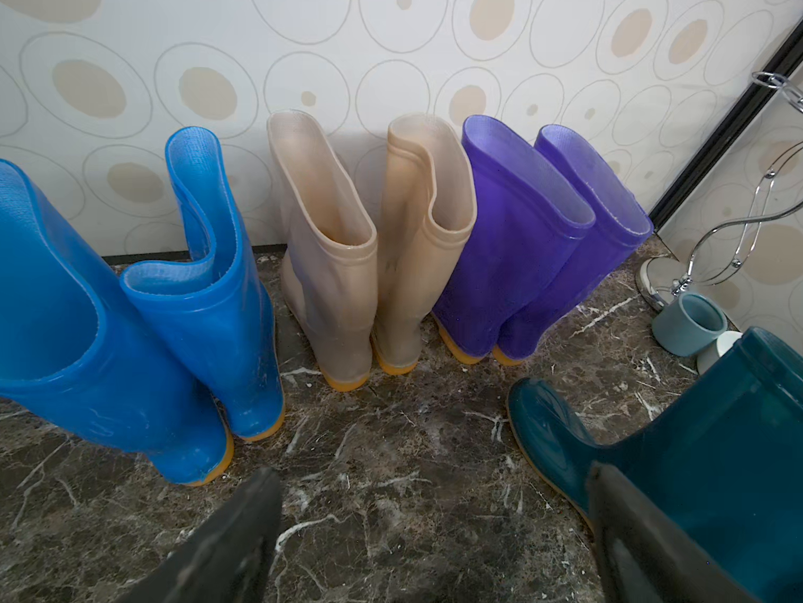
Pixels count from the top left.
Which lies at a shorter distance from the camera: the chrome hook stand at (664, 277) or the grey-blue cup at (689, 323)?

The grey-blue cup

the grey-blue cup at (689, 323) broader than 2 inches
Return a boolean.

True

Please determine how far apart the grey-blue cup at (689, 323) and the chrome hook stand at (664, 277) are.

159 millimeters

